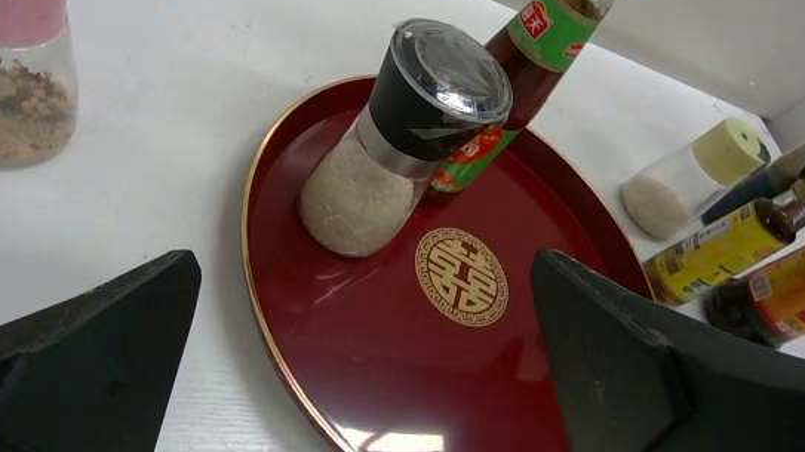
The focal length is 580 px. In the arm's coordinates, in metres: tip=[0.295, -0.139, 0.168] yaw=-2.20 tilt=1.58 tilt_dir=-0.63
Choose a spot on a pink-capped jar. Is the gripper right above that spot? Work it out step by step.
Pink-capped jar: at (0, 86)
Spot straight below the gripper: (208, 435)
Error right in the picture: about -0.125 m
Error up in the picture: about 0.111 m
Picture right, in the arm's axes = (cos(yaw), sin(yaw)) = (cos(-2.20), sin(-2.20)) = (-0.589, -0.808)
Picture up, in the arm's axes = (-sin(yaw), cos(yaw)) = (0.808, -0.589)
Move = error right * picture right + error up * picture up = -0.125 * (-0.589, -0.808) + 0.111 * (0.808, -0.589) = (0.163, 0.036) m
New position = tip + move = (0.295, -0.139) + (0.163, 0.036) = (0.458, -0.103) m
Distance to move = sqrt(0.163^2 + 0.036^2) = 0.167 m
Lined up (within 0.02 m)? 0.167 >= 0.02, so no
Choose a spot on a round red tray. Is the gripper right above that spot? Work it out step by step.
Round red tray: at (406, 347)
Spot straight below the gripper: (208, 435)
Error right in the picture: about 0.099 m
Error up in the picture: about 0.061 m
Picture right, in the arm's axes = (cos(yaw), sin(yaw)) = (cos(-2.20), sin(-2.20)) = (-0.589, -0.808)
Picture up, in the arm's axes = (-sin(yaw), cos(yaw)) = (0.808, -0.589)
Move = error right * picture right + error up * picture up = 0.099 * (-0.589, -0.808) + 0.061 * (0.808, -0.589) = (-0.009, -0.116) m
New position = tip + move = (0.295, -0.139) + (-0.009, -0.116) = (0.286, -0.255) m
Distance to move = sqrt((-0.009)^2 + (-0.116)^2) = 0.116 m
Lined up (within 0.02 m)? 0.116 >= 0.02, so no
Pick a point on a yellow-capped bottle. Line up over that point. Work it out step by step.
Yellow-capped bottle: at (541, 42)
Spot straight below the gripper: (208, 435)
Error right in the picture: about 0.104 m
Error up in the picture: about 0.172 m
Picture right, in the arm's axes = (cos(yaw), sin(yaw)) = (cos(-2.20), sin(-2.20)) = (-0.589, -0.808)
Picture up, in the arm's axes = (-sin(yaw), cos(yaw)) = (0.808, -0.589)
Move = error right * picture right + error up * picture up = 0.104 * (-0.589, -0.808) + 0.172 * (0.808, -0.589) = (0.078, -0.185) m
New position = tip + move = (0.295, -0.139) + (0.078, -0.185) = (0.373, -0.324) m
Distance to move = sqrt(0.078^2 + (-0.185)^2) = 0.201 m
Lined up to begin with (within 0.02 m)? 0.201 >= 0.02, so no
